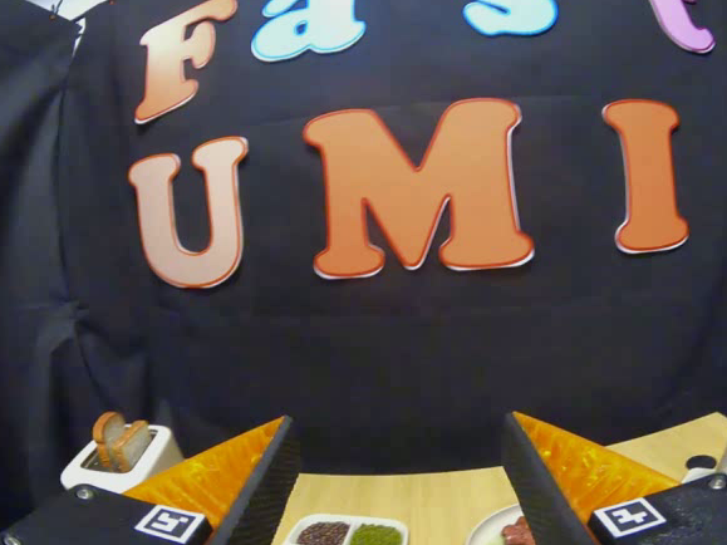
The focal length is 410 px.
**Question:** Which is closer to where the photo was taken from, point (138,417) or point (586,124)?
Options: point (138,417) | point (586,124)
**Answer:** point (586,124)

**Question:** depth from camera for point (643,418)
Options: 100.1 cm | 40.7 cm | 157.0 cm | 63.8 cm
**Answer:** 63.8 cm

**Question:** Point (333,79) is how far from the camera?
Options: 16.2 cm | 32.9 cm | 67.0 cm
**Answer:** 67.0 cm

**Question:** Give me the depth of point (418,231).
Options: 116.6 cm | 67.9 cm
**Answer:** 67.9 cm

